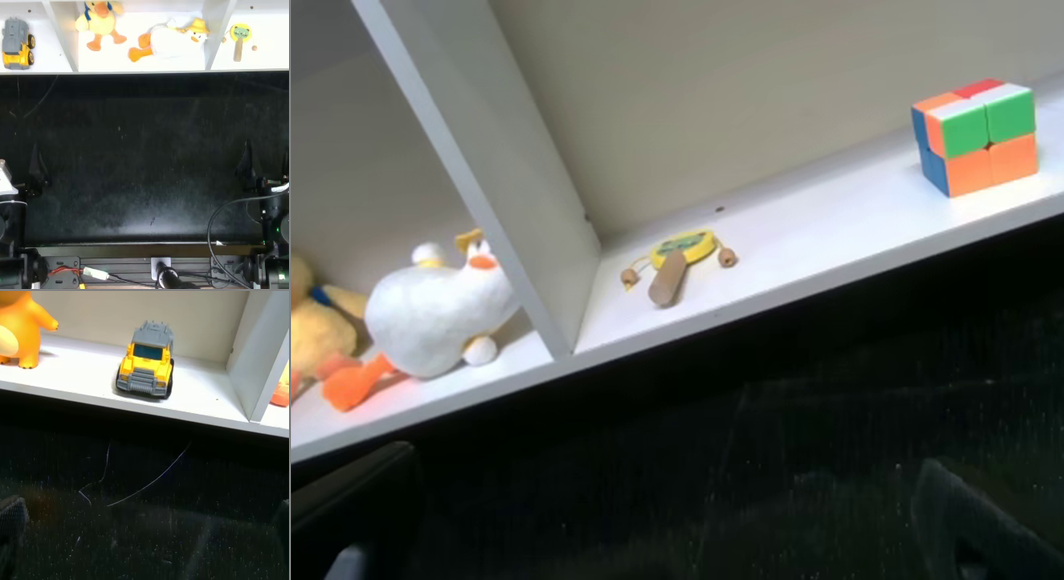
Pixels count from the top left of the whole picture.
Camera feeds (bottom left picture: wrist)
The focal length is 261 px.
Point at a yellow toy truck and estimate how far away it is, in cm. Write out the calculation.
Position in the image: (147, 359)
Endpoints: (127, 353), (172, 363)
Apparent size = sqrt((172 - 127)^2 + (363 - 353)^2) = 46 px
Real size: about 5.3 cm
Distance = focal length * real size / apparent size = 261 * 5.3 / 46 = 30.1 cm
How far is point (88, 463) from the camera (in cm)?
34.5
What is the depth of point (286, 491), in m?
0.347
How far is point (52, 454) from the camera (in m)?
0.351
